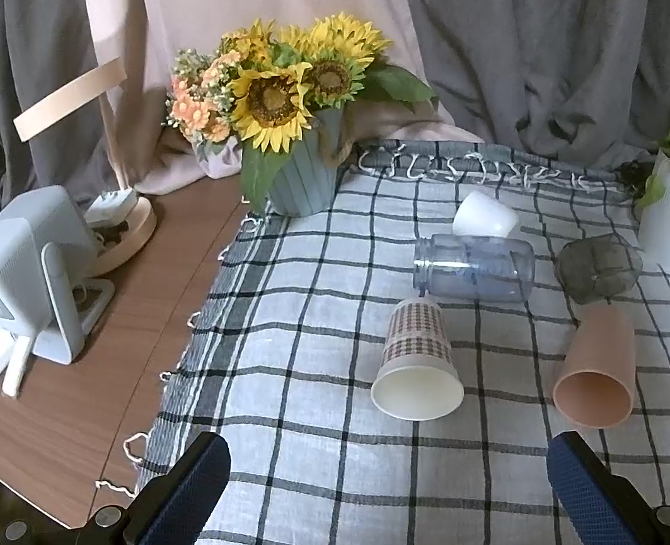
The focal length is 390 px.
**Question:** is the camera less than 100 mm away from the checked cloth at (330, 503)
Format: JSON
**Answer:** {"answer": false}

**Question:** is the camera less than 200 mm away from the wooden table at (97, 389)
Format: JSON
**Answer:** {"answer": false}

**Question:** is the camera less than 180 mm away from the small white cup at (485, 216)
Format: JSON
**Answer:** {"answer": false}

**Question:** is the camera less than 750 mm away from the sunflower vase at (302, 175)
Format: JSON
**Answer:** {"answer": true}

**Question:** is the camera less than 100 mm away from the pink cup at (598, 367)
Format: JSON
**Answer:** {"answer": false}

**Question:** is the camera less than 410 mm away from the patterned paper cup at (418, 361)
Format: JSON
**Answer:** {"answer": true}

